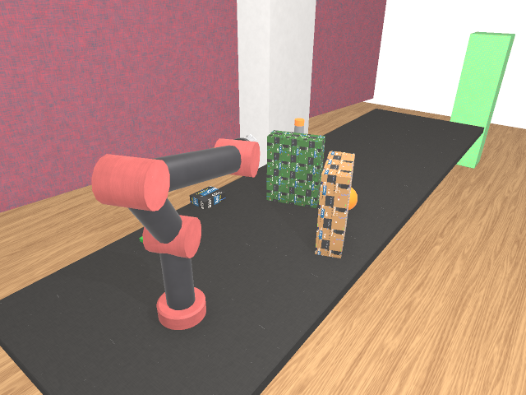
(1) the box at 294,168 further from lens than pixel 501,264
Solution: no
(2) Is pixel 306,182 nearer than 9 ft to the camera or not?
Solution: yes
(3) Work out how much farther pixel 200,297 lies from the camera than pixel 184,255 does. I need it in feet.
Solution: 0.4
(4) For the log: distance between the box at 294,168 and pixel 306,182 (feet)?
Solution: 0.2
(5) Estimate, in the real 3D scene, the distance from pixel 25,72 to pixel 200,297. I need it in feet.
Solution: 8.1
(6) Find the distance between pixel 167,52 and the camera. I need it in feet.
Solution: 10.5
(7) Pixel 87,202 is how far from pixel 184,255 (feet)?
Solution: 8.1
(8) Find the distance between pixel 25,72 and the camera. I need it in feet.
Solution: 8.3
